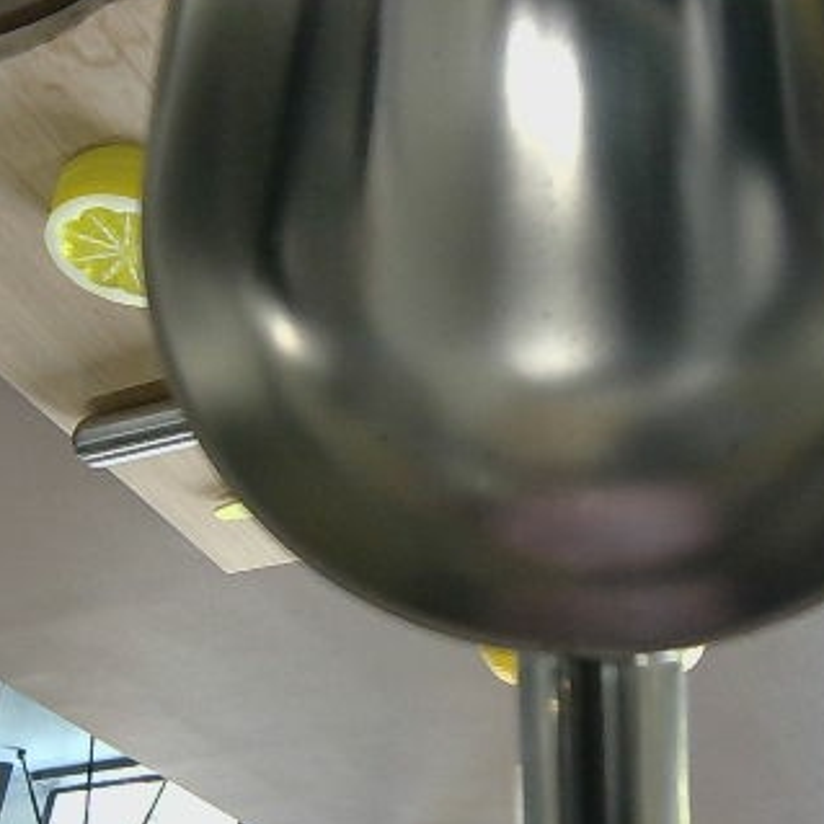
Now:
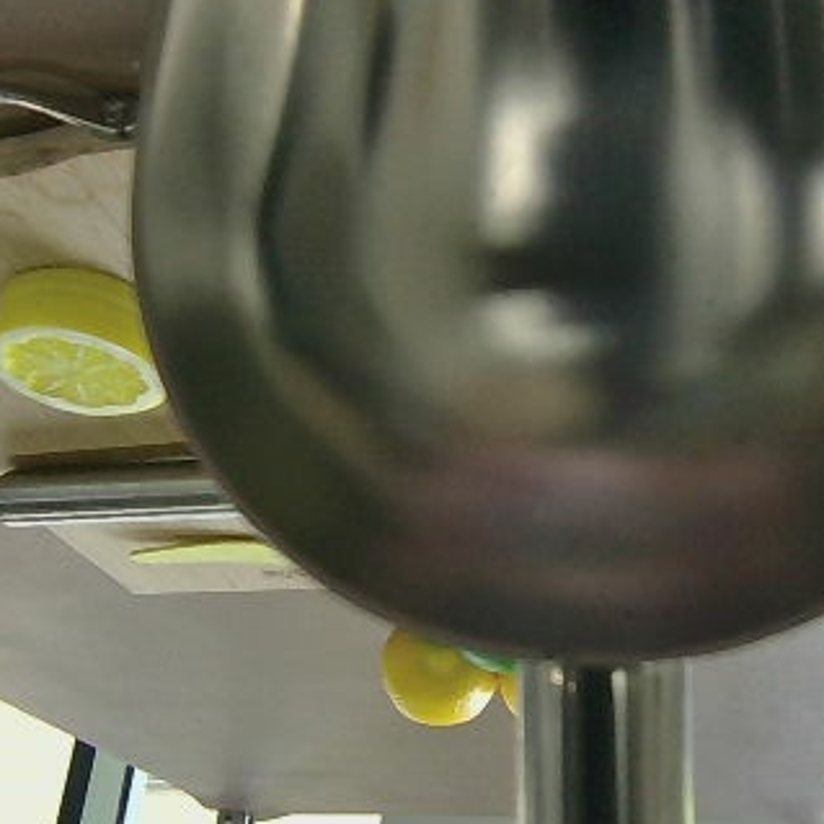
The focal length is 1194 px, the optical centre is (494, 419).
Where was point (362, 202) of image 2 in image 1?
moved
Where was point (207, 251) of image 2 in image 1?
moved
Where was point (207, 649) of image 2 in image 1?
[312, 656]
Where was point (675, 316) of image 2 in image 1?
moved
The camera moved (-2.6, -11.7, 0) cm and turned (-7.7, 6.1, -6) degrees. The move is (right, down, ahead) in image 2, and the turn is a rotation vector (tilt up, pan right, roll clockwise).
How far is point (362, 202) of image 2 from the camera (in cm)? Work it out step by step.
Match in image 1: it moved, so can't triangulate
Estimated depth ≈ 7.6 cm
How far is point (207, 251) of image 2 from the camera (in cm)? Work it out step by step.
Match in image 1: it moved, so can't triangulate
Estimated depth ≈ 8.5 cm
